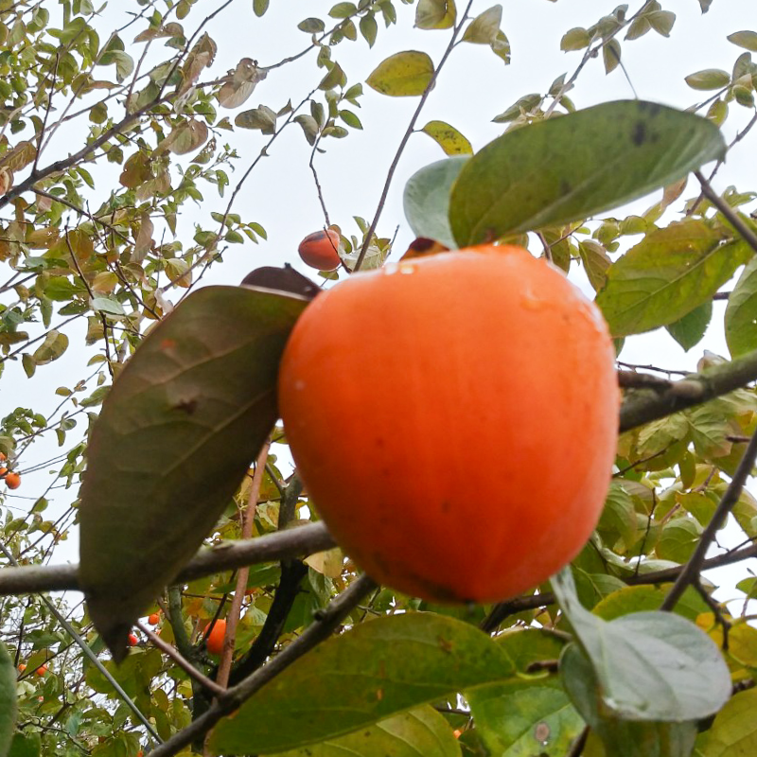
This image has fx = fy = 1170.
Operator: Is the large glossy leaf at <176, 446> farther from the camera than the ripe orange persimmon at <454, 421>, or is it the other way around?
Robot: The large glossy leaf
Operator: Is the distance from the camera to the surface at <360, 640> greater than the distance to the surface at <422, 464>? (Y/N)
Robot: Y
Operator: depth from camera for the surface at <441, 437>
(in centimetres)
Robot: 22.5 centimeters
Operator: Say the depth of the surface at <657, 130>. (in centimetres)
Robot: 26.0 centimeters
